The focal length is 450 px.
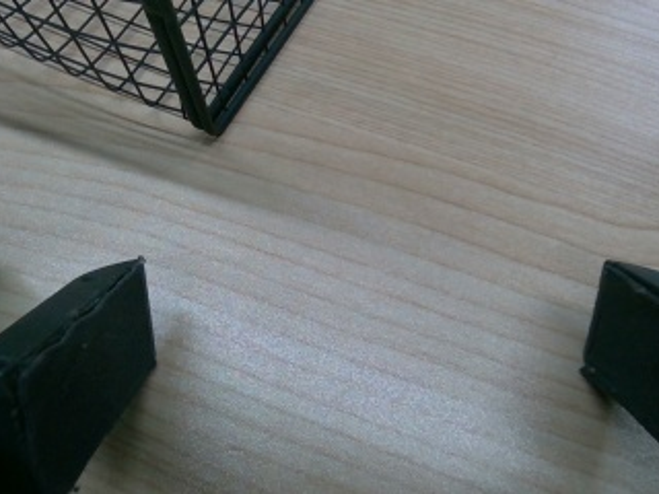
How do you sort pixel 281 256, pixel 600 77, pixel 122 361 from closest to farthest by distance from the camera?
pixel 122 361 → pixel 281 256 → pixel 600 77

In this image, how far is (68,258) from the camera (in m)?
0.11

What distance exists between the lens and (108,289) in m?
0.07

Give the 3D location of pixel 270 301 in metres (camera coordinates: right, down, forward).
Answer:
(-0.013, 0.013, 0.103)

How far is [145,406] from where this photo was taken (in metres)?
0.09

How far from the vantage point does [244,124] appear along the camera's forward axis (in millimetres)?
125

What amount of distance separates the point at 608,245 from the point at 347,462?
3.15 inches

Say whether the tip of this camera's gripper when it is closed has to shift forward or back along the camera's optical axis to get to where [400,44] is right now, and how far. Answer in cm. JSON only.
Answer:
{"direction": "forward", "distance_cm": 2.7}

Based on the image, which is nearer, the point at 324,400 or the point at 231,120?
the point at 324,400

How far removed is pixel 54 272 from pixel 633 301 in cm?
12.0

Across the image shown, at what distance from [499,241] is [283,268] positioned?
0.05 m

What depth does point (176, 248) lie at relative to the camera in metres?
0.11

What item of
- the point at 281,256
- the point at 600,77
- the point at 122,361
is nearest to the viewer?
the point at 122,361

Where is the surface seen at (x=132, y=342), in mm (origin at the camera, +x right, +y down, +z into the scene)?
(-34, 17, 77)

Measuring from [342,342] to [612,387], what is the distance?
0.172 feet

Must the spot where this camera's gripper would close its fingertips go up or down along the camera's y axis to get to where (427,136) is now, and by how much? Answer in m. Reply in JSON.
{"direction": "up", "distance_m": 0.039}

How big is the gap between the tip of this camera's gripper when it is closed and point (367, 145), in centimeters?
3.8

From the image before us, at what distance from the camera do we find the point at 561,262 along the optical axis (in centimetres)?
10.6

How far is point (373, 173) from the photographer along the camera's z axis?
11.8 cm

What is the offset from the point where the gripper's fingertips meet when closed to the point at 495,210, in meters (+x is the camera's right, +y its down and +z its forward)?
(0.033, -0.018, 0.000)

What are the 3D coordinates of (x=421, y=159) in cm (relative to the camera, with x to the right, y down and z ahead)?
(2.5, -2.3, 12.0)

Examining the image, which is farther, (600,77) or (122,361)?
(600,77)

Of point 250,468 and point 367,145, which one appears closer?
point 250,468

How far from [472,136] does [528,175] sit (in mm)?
18

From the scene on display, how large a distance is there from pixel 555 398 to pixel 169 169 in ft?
0.35

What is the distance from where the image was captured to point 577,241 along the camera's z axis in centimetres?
10.9

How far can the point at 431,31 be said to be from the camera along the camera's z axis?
0.467 feet
